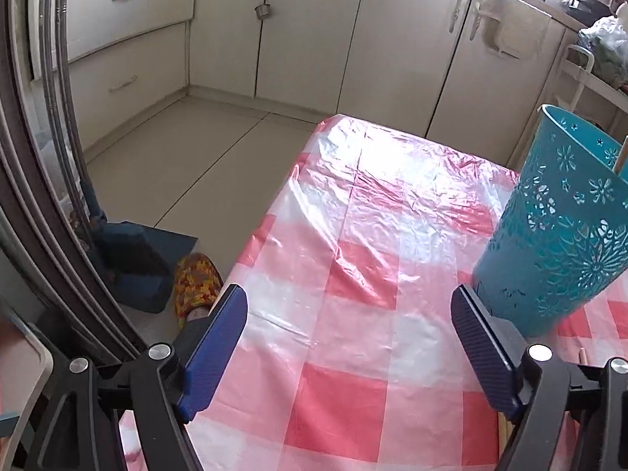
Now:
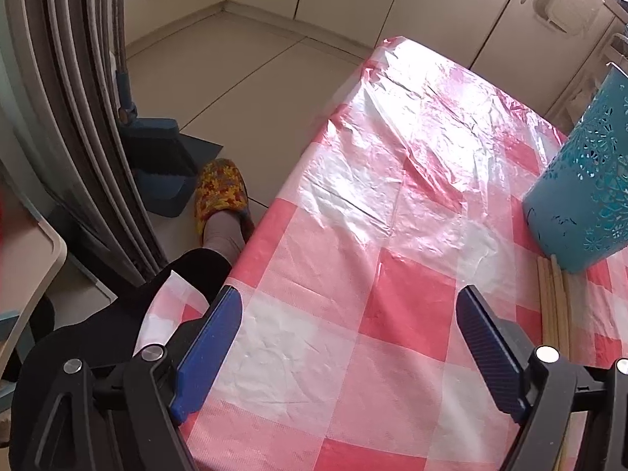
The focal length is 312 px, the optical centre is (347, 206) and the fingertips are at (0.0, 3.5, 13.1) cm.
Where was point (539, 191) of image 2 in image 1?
[485, 263]
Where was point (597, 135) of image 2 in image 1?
[533, 198]
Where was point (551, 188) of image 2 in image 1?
[495, 260]
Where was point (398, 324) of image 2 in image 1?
[323, 434]
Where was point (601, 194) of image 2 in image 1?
[546, 262]
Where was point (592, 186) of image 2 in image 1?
[535, 255]
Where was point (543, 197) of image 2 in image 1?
[489, 270]
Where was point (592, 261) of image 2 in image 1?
[555, 321]
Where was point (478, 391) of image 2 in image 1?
out of view
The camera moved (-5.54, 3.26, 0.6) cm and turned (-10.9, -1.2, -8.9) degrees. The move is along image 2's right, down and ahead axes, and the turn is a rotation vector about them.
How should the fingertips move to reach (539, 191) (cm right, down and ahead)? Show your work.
Match in image 1: (485, 263)
Lens distortion: too large to triangulate
Depth: about 23.9 cm
Right of the camera: about 17.1 cm
Down from the camera: about -1.3 cm
Offset = (right, down, depth) - fingertips = (17.1, -1.3, 23.9) - (0.0, 3.5, 13.1) = (17.1, -4.8, 10.8) cm
If I closed now, would that point be between the fingertips? no
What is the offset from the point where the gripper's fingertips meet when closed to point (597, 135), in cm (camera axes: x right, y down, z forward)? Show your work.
Match in image 1: (533, 198)
Lens distortion: too large to triangulate
Depth: about 17.1 cm
Right of the camera: about 18.5 cm
Down from the camera: about -5.2 cm
Offset = (right, down, depth) - fingertips = (18.5, -5.2, 17.1) - (0.0, 3.5, 13.1) = (18.5, -8.7, 4.0) cm
If I closed now, would that point be between the fingertips? no
